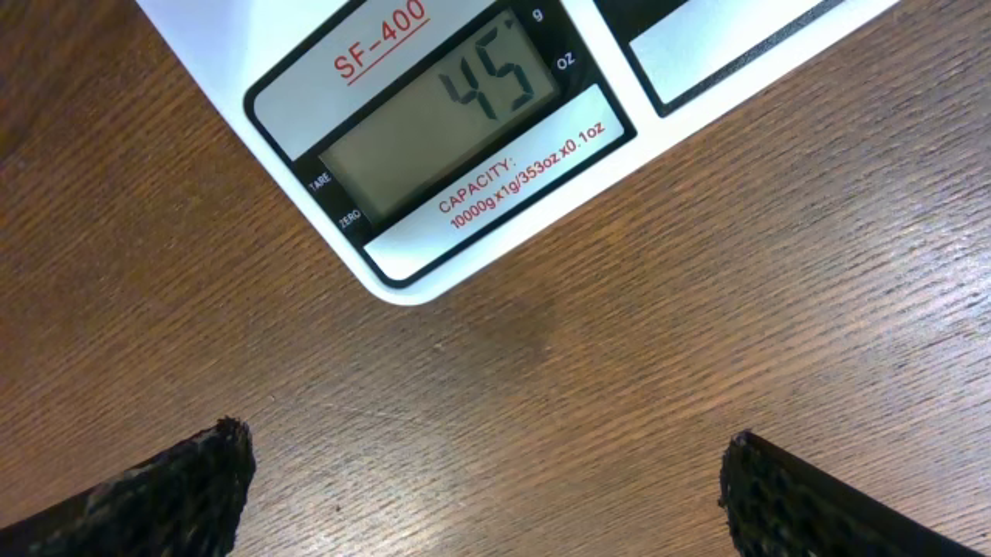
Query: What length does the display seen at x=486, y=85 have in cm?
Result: Approximately 5.1 centimeters.
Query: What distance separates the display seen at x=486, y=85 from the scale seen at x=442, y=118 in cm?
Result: Approximately 1.2 centimeters.
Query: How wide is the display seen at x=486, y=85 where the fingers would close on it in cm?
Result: Approximately 2.0 centimeters.
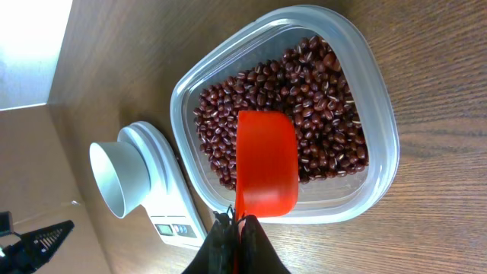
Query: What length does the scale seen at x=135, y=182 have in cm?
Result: Approximately 22.1 centimeters.
